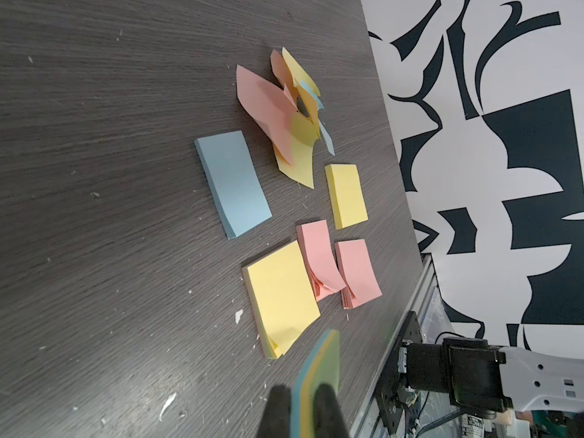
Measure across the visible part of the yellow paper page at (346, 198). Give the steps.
Physical size ≈ 7.6 cm
Opposite edges: (340, 164), (352, 224)
Apparent size = sqrt((352 - 340)^2 + (224 - 164)^2) = 61 px
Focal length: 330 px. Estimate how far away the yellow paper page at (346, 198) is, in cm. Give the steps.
Depth = focal length * physical size / apparent size = 330 * 7.6 / 61 = 41.1 cm
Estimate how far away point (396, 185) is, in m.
0.65
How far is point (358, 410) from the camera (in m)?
0.39
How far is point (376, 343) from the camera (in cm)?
46.0
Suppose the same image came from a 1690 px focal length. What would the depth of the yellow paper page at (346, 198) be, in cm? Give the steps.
Depth = focal length * physical size / apparent size = 1690 * 7.6 / 61 = 210.6 cm
